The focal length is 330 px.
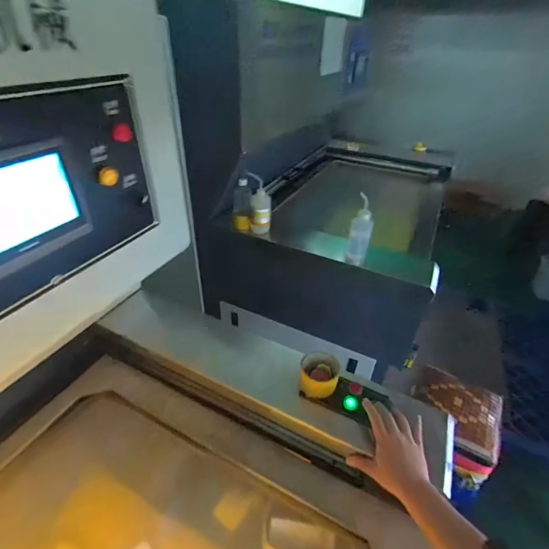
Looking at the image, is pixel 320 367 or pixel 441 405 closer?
pixel 320 367

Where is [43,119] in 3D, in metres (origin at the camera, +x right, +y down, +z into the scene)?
(-0.290, -0.194, 0.411)

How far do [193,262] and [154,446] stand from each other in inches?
29.26

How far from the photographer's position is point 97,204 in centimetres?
51.1

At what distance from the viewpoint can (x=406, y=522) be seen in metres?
0.57

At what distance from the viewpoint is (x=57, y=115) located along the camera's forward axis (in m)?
0.42

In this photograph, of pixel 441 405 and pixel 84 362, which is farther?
pixel 441 405

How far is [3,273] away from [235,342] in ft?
3.88

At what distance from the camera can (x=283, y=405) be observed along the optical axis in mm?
1470

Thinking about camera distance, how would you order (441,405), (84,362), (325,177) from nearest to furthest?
1. (84,362)
2. (441,405)
3. (325,177)

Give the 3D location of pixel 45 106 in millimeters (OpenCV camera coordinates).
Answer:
(-286, -209, 409)

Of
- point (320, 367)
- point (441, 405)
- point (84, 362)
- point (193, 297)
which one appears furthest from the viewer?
point (193, 297)

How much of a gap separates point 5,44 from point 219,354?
1368 mm

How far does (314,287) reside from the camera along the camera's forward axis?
150.0 cm

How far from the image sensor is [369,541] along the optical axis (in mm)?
597

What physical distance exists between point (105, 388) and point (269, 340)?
2.340 feet

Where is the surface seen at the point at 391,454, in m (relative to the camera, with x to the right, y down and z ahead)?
(0.200, 0.306, 0.560)

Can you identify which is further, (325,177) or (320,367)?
(325,177)

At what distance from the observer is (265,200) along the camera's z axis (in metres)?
1.19

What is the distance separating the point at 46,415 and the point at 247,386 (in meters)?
0.90

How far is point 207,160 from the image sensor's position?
116.6 cm

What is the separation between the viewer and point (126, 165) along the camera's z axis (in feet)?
1.76

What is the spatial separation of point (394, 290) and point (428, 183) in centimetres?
135.1
